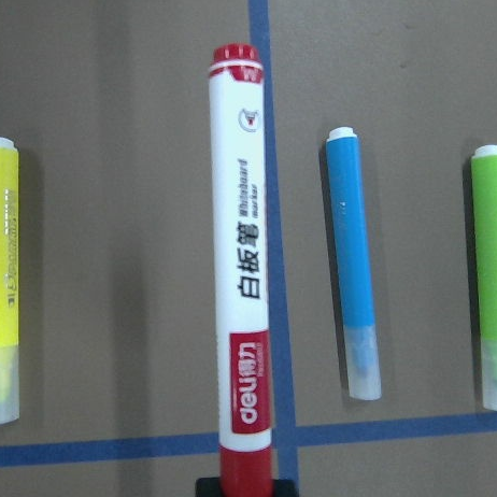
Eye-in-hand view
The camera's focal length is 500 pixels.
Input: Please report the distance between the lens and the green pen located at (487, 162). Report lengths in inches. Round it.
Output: approximately 10 inches
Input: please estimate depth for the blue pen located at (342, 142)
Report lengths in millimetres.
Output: approximately 258 millimetres
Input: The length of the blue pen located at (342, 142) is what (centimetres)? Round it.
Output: approximately 14 centimetres
